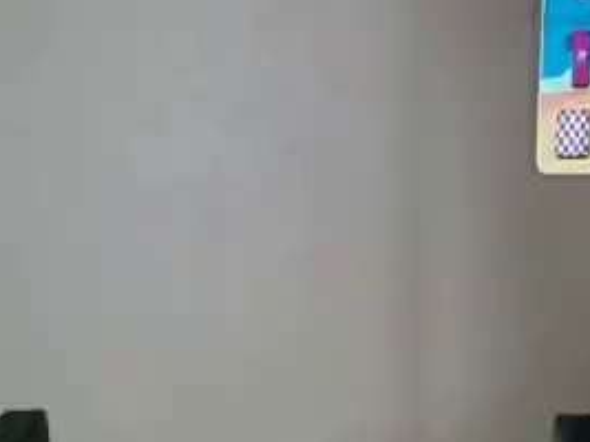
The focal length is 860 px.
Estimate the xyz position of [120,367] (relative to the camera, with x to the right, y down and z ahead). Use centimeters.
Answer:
(-12.7, 10.6, 64.9)

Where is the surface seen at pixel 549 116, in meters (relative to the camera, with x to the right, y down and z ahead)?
(0.169, -0.070, 0.556)

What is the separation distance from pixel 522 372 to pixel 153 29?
0.36m

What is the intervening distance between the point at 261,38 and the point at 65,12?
12.8cm

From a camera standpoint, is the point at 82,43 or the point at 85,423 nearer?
the point at 82,43

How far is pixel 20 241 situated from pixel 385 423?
0.29 metres

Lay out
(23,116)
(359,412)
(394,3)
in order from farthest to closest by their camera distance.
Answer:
1. (359,412)
2. (23,116)
3. (394,3)

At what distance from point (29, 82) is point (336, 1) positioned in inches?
8.29

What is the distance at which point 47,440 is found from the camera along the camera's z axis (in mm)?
161

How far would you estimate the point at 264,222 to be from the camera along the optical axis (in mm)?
599

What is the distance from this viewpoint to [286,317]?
62.4 centimetres

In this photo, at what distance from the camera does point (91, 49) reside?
1.849ft

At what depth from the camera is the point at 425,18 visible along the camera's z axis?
541mm

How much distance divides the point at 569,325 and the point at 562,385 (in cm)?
4.9

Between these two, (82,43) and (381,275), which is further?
(381,275)

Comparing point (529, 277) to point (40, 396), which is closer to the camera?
point (529, 277)

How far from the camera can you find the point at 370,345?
2.060ft

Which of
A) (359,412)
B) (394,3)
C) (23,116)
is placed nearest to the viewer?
(394,3)

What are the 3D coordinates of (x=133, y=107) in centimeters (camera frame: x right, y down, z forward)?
(-10.7, -7.7, 57.6)

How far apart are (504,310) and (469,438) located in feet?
0.35

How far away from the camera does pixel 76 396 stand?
0.66 meters

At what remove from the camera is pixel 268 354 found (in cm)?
63.7

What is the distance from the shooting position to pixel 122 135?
1.914 feet
